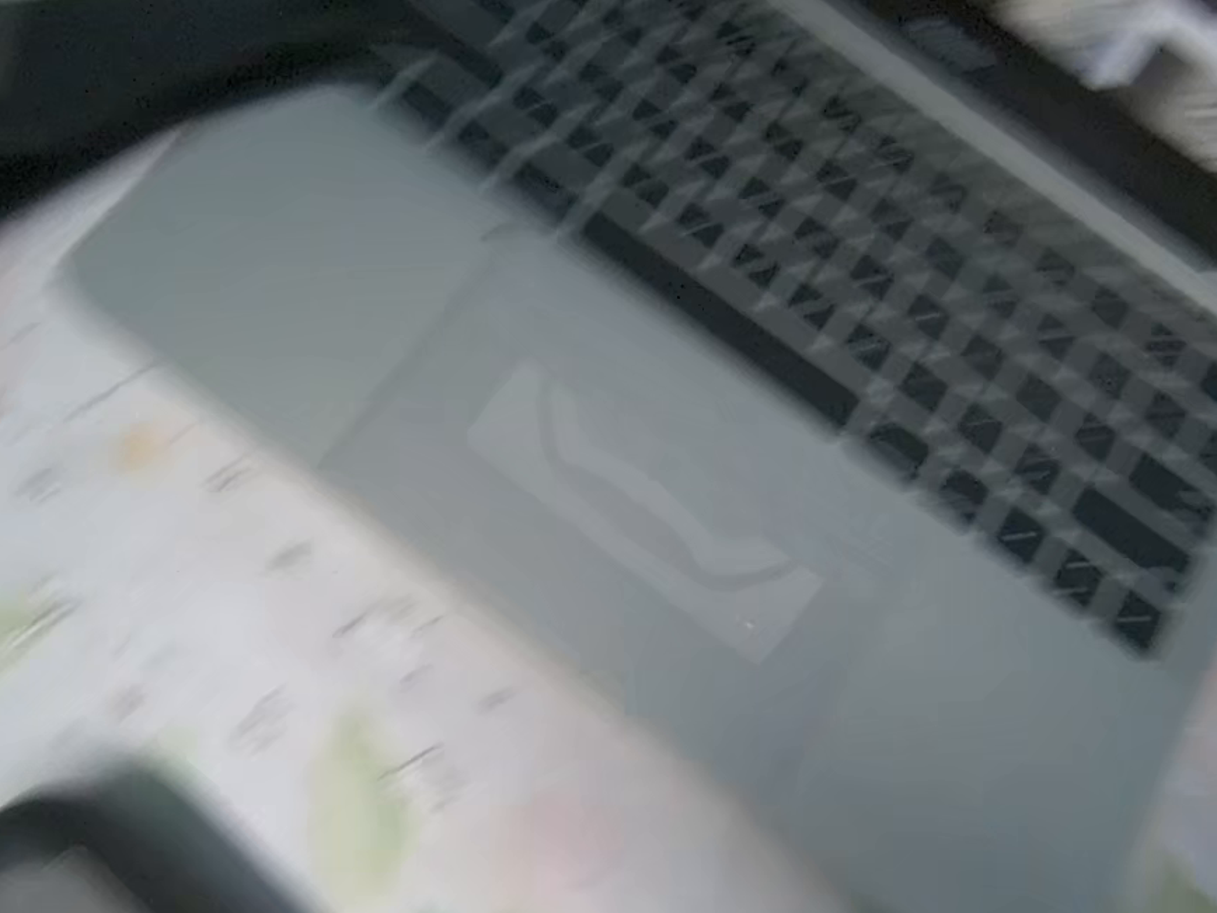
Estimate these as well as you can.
### To wedge a folded napkin into the gap between the trackpad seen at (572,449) and the laptop, which side of the laptop should it go against, from the camera's view: left or right?
Left

### A hand reaching in from which edge of the photo is more likely to knock the laptop, left or right?
Right

